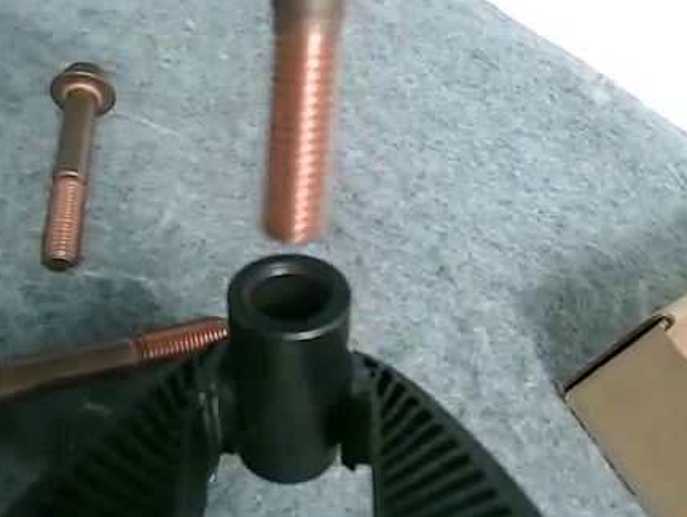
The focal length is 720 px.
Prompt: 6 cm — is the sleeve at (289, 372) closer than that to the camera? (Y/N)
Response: N

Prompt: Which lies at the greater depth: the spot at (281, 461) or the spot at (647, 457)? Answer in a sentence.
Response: The spot at (647, 457), it's more distant.

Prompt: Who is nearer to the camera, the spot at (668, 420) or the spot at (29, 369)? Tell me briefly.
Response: Should be the spot at (29, 369).

